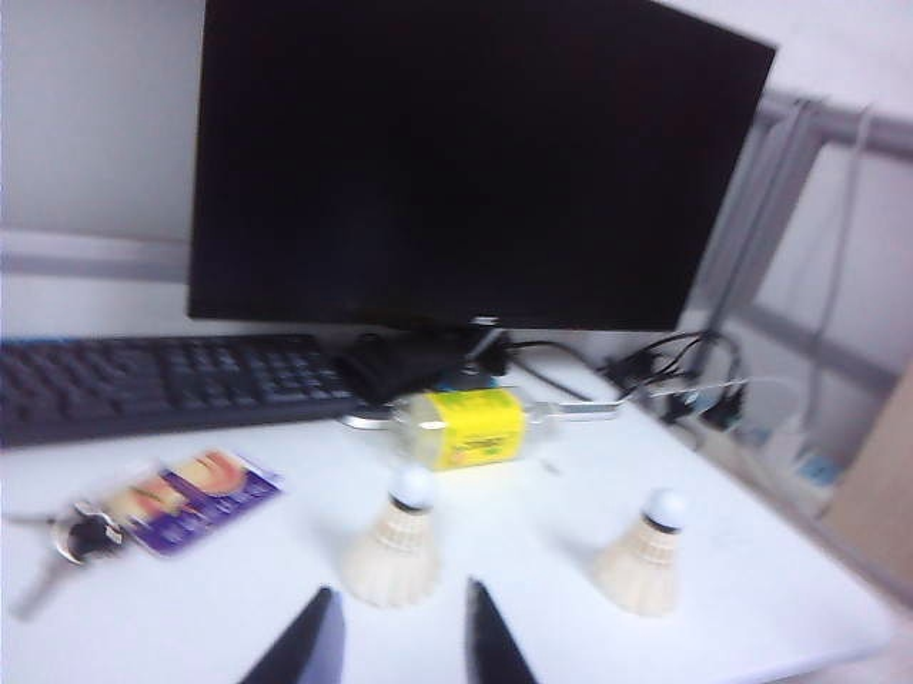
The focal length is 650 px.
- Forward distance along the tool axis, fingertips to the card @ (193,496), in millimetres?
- 274 millimetres
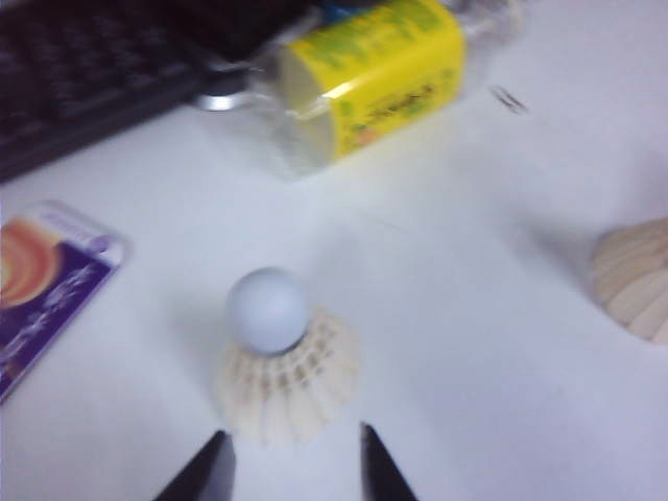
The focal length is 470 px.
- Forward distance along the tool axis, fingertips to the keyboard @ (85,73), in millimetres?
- 225 millimetres
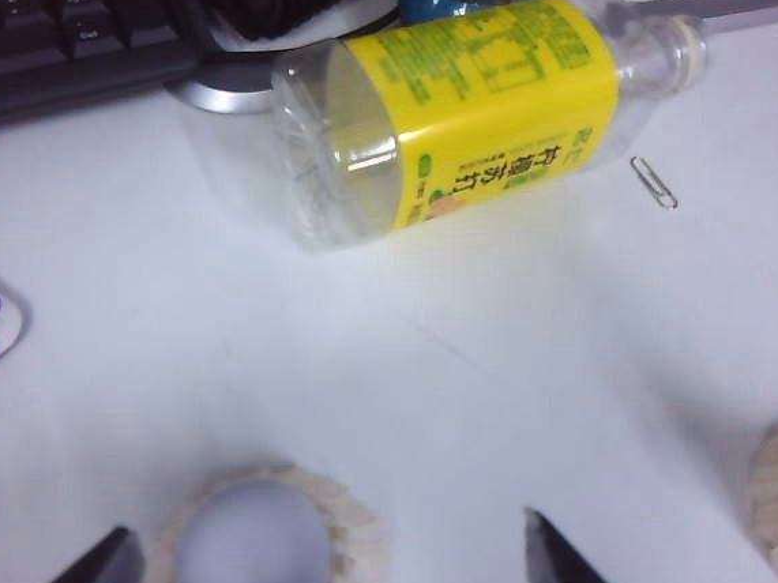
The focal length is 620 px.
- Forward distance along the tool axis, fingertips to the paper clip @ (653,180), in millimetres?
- 188 millimetres
